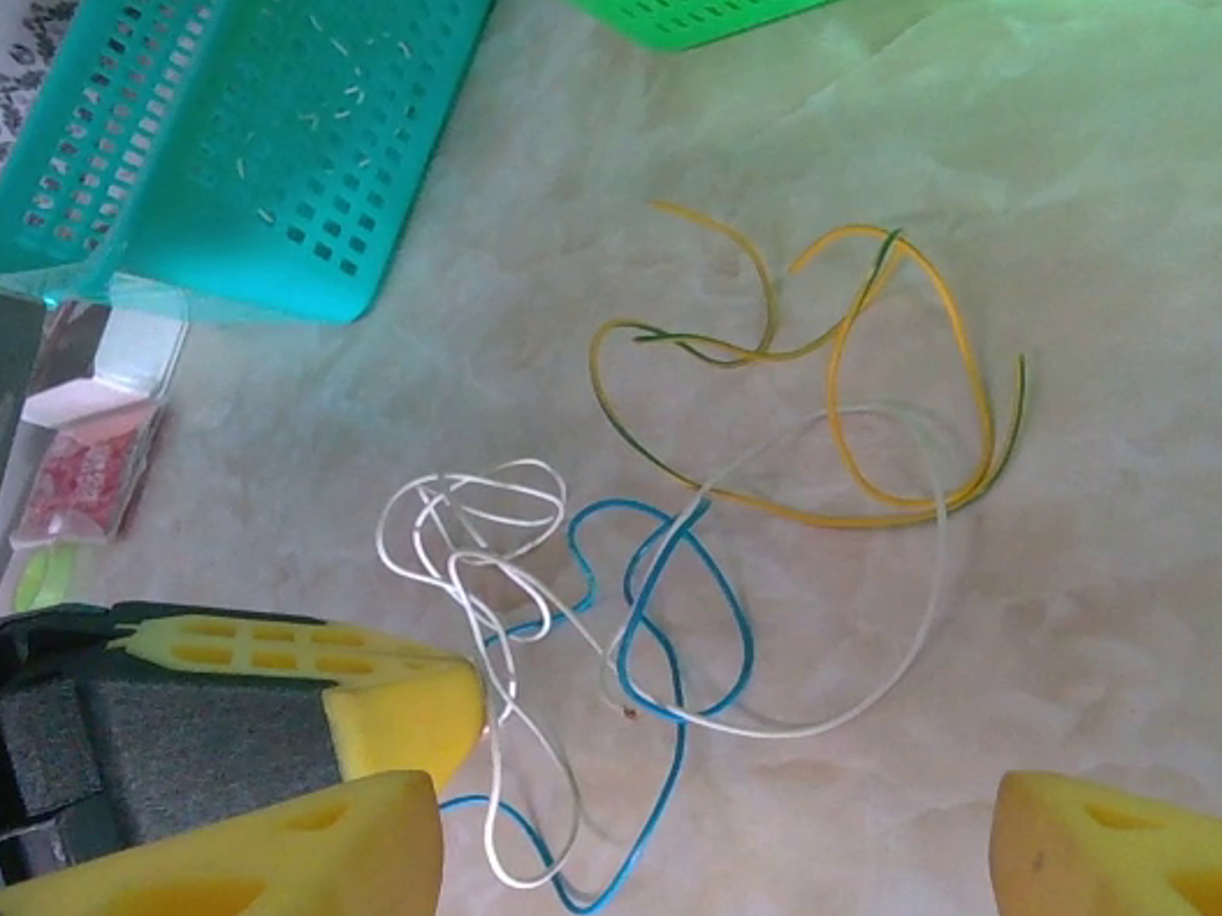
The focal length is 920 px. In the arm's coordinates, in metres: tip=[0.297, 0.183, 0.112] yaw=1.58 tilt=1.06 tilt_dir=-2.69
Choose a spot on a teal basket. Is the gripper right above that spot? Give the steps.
Teal basket: pixel (244, 103)
Going straight down, the gripper lands at: (1051, 857)
Error right in the picture ≈ -0.214 m
Error up in the picture ≈ 0.253 m
Picture right, in the arm's axes = (cos(yaw), sin(yaw)) = (cos(1.58), sin(1.58)) = (-0.009, 1.000)
Picture up, in the arm's axes = (-sin(yaw), cos(yaw)) = (-1.000, -0.009)
Move = error right * picture right + error up * picture up = -0.214 * (-0.009, 1.000) + 0.253 * (-1.000, -0.009) = (-0.251, -0.216) m
New position = tip + move = (0.297, 0.183) + (-0.251, -0.216) = (0.046, -0.033) m
Distance to move = sqrt((-0.251)^2 + (-0.216)^2) = 0.331 m
Lined up (within 0.02 m)? 0.331 >= 0.02, so no
